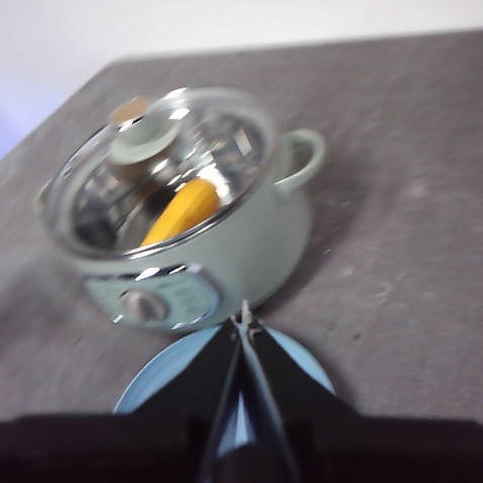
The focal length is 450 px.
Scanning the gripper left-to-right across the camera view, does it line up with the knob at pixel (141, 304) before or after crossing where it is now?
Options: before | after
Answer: before
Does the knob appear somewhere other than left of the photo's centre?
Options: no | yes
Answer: no
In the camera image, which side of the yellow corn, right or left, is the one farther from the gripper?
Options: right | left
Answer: left
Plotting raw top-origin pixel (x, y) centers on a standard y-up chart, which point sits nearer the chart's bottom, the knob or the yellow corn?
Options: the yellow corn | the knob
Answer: the yellow corn
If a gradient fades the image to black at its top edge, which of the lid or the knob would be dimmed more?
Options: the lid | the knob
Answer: the lid
